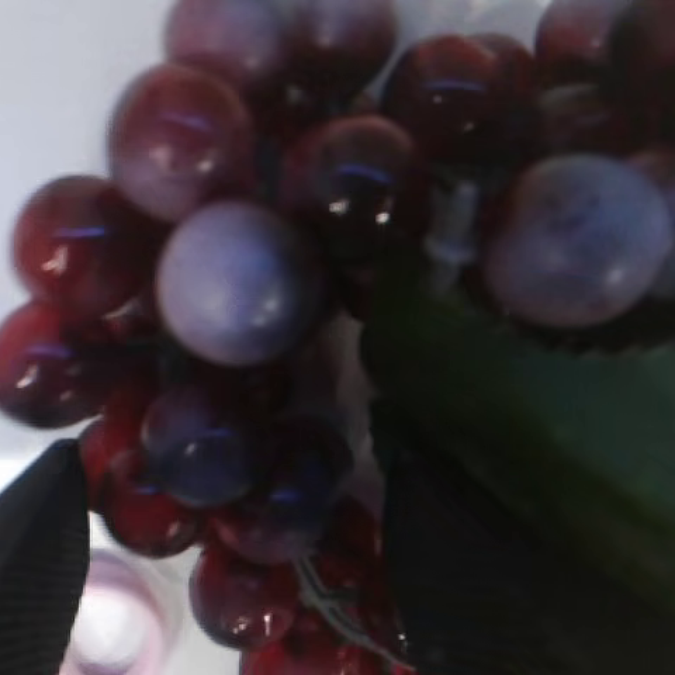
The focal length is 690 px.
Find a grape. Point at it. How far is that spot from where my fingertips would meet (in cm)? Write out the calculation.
Where the fingertips would meet: at (235, 456), depth ≈ 12.1 cm
Grape: at (581, 246), depth ≈ 6.9 cm
Forward = object depth - fingertip depth = 6.9 - 12.1 = -5.2 cm
Right of the fingertips ≈ 3.5 cm
Down from the fingertips ≈ -3.2 cm
Total distance = √(forward² + right² + down²) = √((-5.2)² + 3.5² + (-3.2)²) = 7.0 cm
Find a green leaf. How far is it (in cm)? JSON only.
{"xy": [578, 439], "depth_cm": 7.8}
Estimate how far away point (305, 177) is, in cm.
8.2
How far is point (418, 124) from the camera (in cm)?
9.5
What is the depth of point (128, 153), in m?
0.081
